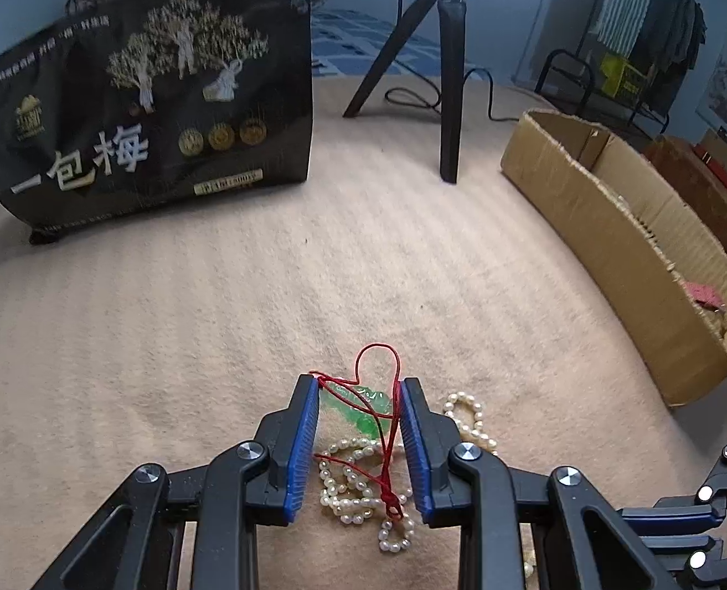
Prompt: What's the depth to the spot at x=365, y=489 in cm?
Response: 12.0 centimeters

Prompt: What's the distance from my viewpoint to the spot at x=254, y=205 in cm?
Response: 20.9 centimeters

Prompt: Does the gap between the lens and the spot at x=521, y=235 exceed 9 centimeters? Answer yes or no.
Response: yes

Prompt: Estimate, in the real 3D scene, the distance from the spot at x=492, y=337 to the spot at x=254, y=205. Answer in cm.
Response: 16.5 centimeters

Prompt: What's the z-distance of the spot at x=508, y=252 from the camera in cm?
Response: 21.5 centimeters

